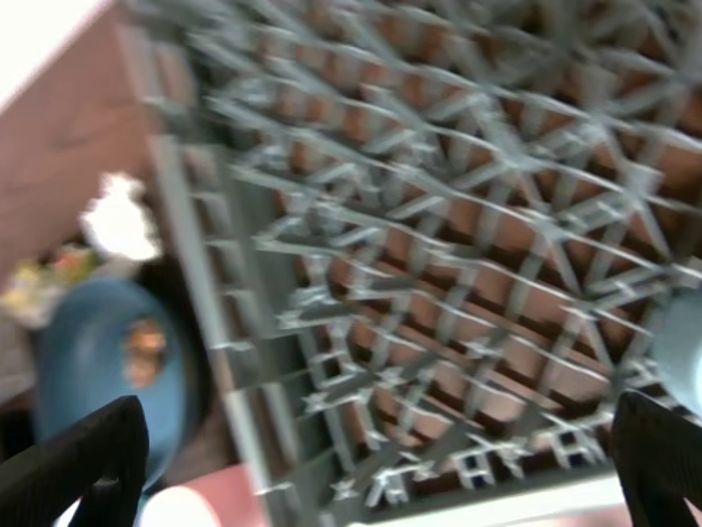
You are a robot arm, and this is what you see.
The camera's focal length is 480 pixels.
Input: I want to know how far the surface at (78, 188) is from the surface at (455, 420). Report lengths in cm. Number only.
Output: 48.3
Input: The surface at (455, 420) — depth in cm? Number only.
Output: 32.3
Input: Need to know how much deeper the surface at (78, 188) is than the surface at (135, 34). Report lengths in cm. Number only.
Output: 18.8
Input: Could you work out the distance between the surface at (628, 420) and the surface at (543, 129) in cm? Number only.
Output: 26.8
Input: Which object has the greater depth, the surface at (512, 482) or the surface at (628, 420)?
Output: surface at (512, 482)
